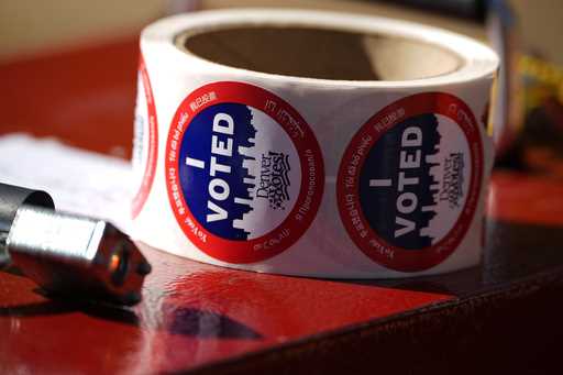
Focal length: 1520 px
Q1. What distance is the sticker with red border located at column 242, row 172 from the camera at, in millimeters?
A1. 391 millimetres

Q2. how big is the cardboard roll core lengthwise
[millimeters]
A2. 85 millimetres

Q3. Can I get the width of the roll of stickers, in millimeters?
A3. 94 millimetres

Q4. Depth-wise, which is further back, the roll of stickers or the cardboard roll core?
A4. the cardboard roll core

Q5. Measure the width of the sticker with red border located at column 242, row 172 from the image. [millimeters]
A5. 47 millimetres

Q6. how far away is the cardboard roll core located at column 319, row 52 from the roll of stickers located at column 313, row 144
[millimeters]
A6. 73 millimetres

